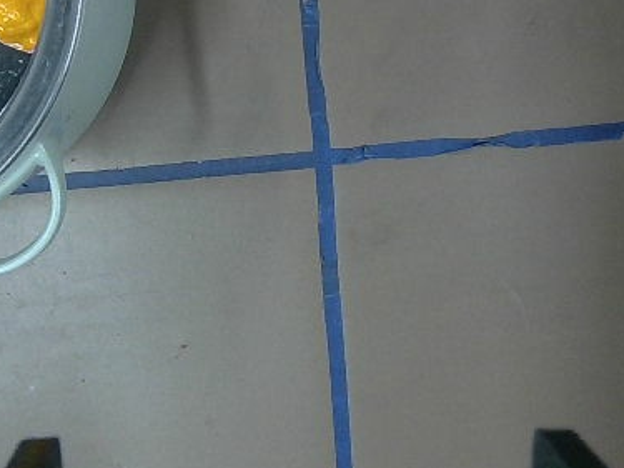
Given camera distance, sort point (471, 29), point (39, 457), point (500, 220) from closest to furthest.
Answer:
point (39, 457) → point (471, 29) → point (500, 220)

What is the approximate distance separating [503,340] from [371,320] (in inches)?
3.17

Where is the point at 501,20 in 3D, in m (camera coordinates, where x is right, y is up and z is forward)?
(0.107, 0.120, 0.436)

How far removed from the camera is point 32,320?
46.4 centimetres

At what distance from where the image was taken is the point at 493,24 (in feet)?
1.430

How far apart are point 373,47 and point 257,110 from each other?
0.075 m

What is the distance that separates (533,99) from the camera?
448 mm

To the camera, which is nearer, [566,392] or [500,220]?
[500,220]

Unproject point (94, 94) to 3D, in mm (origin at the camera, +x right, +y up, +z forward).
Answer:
(-102, 65, 348)

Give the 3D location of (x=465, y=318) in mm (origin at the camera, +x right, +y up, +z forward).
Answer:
(91, -50, 480)

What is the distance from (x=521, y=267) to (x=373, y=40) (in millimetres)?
161

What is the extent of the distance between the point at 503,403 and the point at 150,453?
22.1cm

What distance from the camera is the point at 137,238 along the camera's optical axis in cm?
45.5

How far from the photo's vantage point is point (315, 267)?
1.528 feet

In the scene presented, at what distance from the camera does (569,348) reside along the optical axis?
1.604ft

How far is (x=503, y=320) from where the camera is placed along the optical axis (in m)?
0.482

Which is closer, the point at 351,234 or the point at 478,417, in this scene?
the point at 351,234

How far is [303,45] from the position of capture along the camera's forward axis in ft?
1.417

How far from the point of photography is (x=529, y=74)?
0.444 m

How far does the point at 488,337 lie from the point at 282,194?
153mm

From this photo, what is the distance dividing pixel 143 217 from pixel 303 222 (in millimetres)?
95

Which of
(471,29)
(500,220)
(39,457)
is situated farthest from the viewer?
(500,220)

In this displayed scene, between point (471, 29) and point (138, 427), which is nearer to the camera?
point (471, 29)
